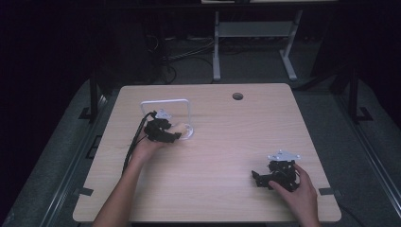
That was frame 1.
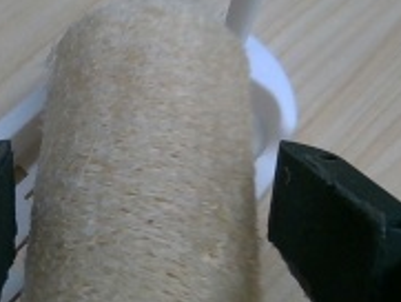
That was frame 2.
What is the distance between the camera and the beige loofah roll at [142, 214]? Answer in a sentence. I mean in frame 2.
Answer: The depth is 8.3 centimeters.
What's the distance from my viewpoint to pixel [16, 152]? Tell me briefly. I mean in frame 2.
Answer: Maybe 13.1 centimeters.
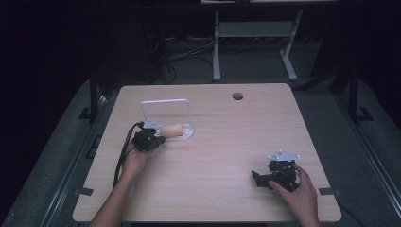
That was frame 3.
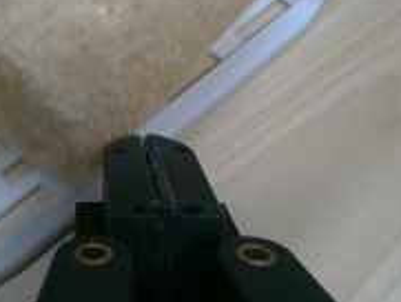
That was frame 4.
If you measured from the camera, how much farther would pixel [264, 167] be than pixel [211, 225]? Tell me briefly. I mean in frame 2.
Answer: 6.3 centimeters behind.
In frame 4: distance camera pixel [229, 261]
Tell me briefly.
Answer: Somewhere near 7.3 centimeters.
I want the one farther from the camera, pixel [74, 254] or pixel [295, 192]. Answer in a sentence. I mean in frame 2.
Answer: Pixel [295, 192] is the farther one.
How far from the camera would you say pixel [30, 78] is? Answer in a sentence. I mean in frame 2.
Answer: It's 14.9 centimeters away.
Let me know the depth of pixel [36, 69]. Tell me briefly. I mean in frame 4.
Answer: 9.1 centimeters or so.
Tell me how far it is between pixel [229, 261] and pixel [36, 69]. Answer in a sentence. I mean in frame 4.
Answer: It comes to 5.1 centimeters.
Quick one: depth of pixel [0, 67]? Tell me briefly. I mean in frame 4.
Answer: About 8.9 centimeters.
